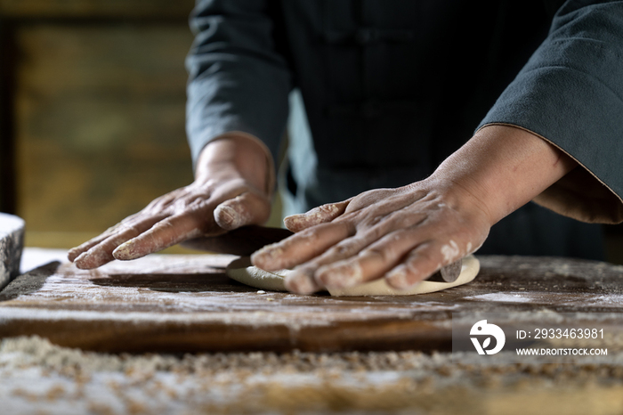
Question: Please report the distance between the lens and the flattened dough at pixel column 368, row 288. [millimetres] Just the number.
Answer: 445

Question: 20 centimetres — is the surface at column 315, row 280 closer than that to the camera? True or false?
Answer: False

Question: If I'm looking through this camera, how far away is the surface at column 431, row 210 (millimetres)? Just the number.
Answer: 408

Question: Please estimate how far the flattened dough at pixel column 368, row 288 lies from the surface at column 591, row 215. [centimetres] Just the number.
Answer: 20.7

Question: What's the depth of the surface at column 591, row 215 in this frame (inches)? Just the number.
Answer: 19.9

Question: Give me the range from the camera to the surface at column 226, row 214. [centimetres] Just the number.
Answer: 50.7

